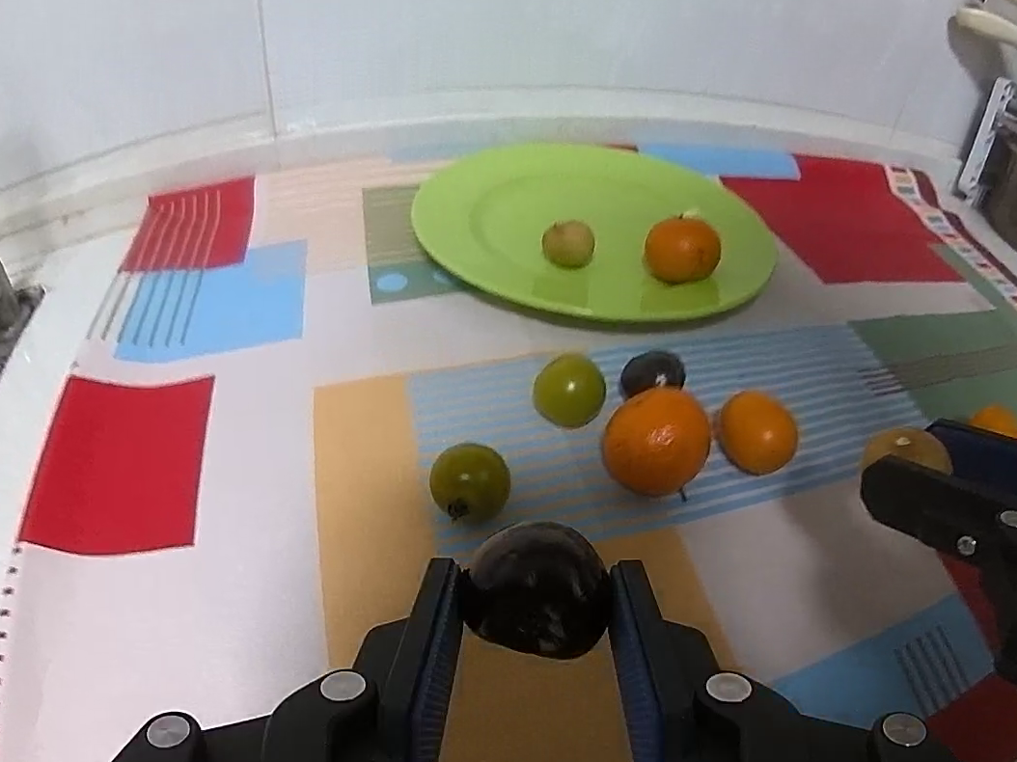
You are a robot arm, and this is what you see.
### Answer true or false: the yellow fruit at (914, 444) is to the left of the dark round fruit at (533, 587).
False.

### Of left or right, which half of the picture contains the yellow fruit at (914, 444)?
Right.

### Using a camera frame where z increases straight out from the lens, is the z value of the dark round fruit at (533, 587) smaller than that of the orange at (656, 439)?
Yes.

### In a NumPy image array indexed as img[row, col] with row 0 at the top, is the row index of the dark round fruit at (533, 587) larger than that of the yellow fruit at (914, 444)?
Yes.

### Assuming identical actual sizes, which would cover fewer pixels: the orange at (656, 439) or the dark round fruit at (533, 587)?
The orange.

